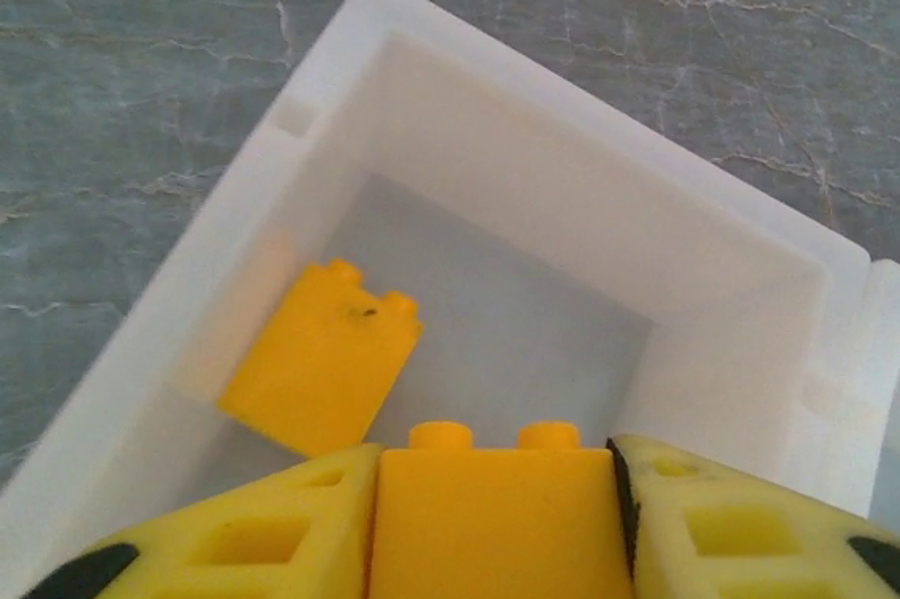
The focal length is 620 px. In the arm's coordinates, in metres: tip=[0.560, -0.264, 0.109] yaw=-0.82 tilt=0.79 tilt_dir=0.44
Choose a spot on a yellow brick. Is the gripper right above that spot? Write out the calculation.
Yellow brick: at (494, 549)
Where the gripper would land: (506, 471)
Offset right in the picture ≈ -0.006 m
Offset up in the picture ≈ -0.008 m
Picture right, in the arm's axes = (cos(yaw), sin(yaw)) = (cos(-0.82), sin(-0.82)) = (0.682, -0.731)
Picture up, in the arm's axes = (-sin(yaw), cos(yaw)) = (0.731, 0.682)
Move = offset right * picture right + offset up * picture up = -0.006 * (0.682, -0.731) + (-0.008) * (0.731, 0.682) = (-0.010, -0.001) m
Target = tip + move = (0.560, -0.264) + (-0.010, -0.001) = (0.550, -0.265) m
Distance to move = sqrt((-0.010)^2 + (-0.001)^2) = 0.010 m
Lined up (within 0.02 m)? 0.010 < 0.02, so yes
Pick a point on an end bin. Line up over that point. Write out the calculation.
End bin: at (522, 203)
Where the gripper would land: (506, 471)
Offset right in the picture ≈ 0.019 m
Offset up in the picture ≈ 0.063 m
Picture right, in the arm's axes = (cos(yaw), sin(yaw)) = (cos(-0.82), sin(-0.82)) = (0.682, -0.731)
Picture up, in the arm's axes = (-sin(yaw), cos(yaw)) = (0.731, 0.682)
Move = offset right * picture right + offset up * picture up = 0.019 * (0.682, -0.731) + 0.063 * (0.731, 0.682) = (0.059, 0.029) m
Target = tip + move = (0.560, -0.264) + (0.059, 0.029) = (0.619, -0.235) m
Distance to move = sqrt(0.059^2 + 0.029^2) = 0.066 m
Already lined up (within 0.02 m)? 0.066 >= 0.02, so no
